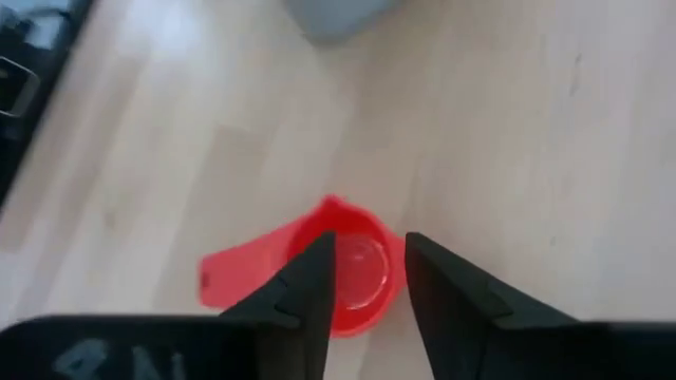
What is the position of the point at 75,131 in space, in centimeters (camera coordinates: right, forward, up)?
(-20.7, 27.0, 4.8)

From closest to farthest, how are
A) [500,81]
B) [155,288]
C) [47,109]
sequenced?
[500,81], [155,288], [47,109]

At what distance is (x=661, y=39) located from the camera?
0.516ft

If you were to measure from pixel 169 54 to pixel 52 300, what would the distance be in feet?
0.646

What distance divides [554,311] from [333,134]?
6.08 inches

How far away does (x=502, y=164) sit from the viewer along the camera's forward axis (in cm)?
16.8

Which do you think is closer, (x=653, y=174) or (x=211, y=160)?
(x=653, y=174)

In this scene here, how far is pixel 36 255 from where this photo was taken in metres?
0.256

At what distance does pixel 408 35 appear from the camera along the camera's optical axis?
0.197 meters

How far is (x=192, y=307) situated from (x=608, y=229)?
8.66 inches

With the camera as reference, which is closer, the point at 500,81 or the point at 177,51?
the point at 500,81

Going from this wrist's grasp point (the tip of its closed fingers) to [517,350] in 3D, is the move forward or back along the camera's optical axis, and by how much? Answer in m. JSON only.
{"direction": "back", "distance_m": 0.057}

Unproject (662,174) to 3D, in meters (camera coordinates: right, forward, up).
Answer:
(0.142, 0.147, 0.007)

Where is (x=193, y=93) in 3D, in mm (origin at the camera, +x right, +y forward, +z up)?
(-99, 239, 69)

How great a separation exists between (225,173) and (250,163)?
1.9 centimetres

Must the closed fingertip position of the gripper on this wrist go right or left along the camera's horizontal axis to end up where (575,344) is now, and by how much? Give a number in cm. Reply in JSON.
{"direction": "right", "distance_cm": 1.9}

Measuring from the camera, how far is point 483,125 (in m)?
0.174

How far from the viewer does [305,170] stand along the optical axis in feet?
0.656

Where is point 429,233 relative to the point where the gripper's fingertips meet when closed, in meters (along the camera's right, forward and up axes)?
(0.037, 0.063, -0.003)

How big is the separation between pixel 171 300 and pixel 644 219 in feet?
0.818

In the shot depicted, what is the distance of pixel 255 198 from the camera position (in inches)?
8.13

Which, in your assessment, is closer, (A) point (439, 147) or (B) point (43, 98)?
(A) point (439, 147)

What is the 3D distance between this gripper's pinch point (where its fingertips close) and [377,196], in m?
0.077

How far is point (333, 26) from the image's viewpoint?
0.205 m

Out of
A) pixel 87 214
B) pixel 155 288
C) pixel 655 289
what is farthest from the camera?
pixel 87 214

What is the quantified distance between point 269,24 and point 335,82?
69mm

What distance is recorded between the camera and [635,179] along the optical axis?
0.490 ft
